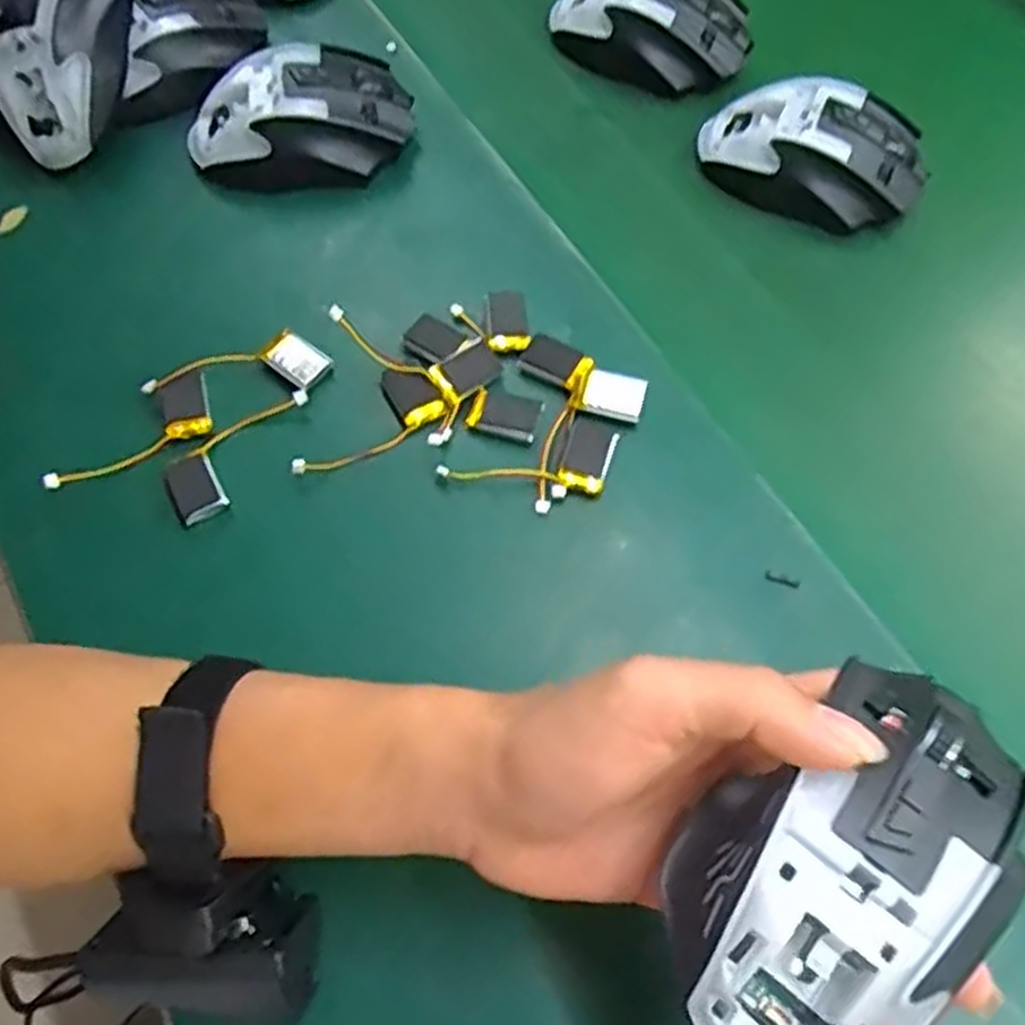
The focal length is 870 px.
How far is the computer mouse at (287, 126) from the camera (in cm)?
45.6
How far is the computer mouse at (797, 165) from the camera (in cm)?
46.2
